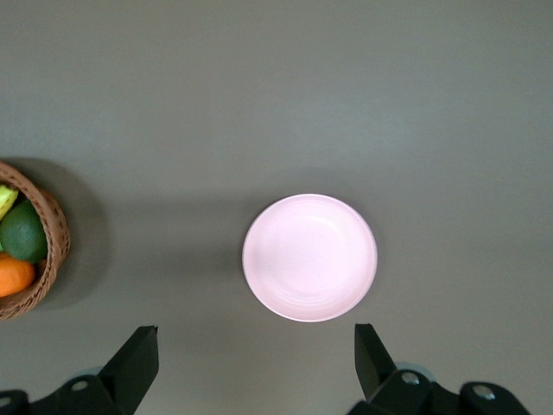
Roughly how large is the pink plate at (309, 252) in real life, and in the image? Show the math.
Real size ≈ 19.8 cm
Edges: (243, 258), (376, 258)
Size in pixels = 376 − 243 = 133 px
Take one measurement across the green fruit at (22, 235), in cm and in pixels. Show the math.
Real size ≈ 7.8 cm
Edges: (9, 211), (36, 261)
Size in pixels = √((36 − 9)² + (261 − 211)²) = 57 px
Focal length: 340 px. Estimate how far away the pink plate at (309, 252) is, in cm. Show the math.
Depth = focal length × real size / size in pixels = 340 × 19.8 / 133 = 50.6 cm
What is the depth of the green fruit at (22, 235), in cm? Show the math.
Depth = focal length × real size / size in pixels = 340 × 7.8 / 57 = 46.5 cm
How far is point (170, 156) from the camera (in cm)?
50.8
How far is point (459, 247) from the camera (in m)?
0.508
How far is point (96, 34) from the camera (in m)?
0.489
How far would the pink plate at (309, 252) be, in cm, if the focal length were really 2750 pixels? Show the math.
Depth = focal length × real size / size in pixels = 2750 × 19.8 / 133 = 409.4 cm
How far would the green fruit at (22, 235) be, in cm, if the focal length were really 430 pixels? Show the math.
Depth = focal length × real size / size in pixels = 430 × 7.8 / 57 = 58.8 cm
